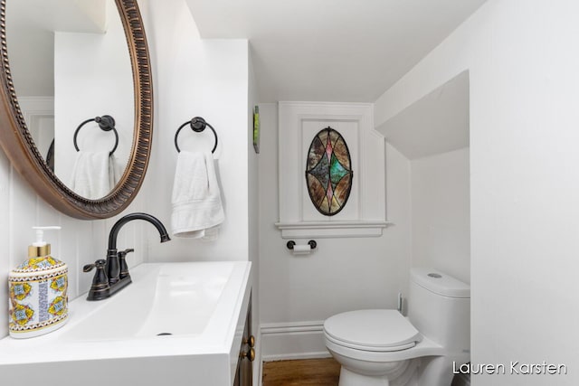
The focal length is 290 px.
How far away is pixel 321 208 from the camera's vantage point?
2254 millimetres

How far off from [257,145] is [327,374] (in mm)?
1610

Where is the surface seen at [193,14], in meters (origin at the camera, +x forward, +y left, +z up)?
(1.14, 0.38, 0.71)

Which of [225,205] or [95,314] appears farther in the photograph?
[225,205]

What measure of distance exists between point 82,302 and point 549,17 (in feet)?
4.98

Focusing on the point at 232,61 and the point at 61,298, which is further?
the point at 232,61

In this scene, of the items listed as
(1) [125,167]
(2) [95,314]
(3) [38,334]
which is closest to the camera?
(3) [38,334]

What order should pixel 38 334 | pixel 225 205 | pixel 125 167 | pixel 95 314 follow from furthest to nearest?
1. pixel 225 205
2. pixel 125 167
3. pixel 95 314
4. pixel 38 334

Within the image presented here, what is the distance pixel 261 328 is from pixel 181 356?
6.10 ft

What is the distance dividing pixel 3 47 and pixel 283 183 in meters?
1.76

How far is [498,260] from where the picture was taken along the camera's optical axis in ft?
3.32

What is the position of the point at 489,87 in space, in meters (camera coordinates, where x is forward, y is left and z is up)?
(1.05, -0.74, 0.39)

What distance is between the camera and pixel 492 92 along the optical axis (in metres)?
1.04

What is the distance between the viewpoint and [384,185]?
227 cm

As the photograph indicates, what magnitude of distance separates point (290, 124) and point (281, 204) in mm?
629

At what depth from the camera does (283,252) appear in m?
2.20

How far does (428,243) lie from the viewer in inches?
80.7

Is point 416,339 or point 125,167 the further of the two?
point 416,339

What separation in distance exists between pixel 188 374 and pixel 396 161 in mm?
2187

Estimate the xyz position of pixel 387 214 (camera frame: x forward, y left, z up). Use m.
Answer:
(2.29, -0.79, -0.17)

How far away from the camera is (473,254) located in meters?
1.13

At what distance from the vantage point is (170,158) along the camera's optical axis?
1272 mm

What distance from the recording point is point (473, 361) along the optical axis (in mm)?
1130
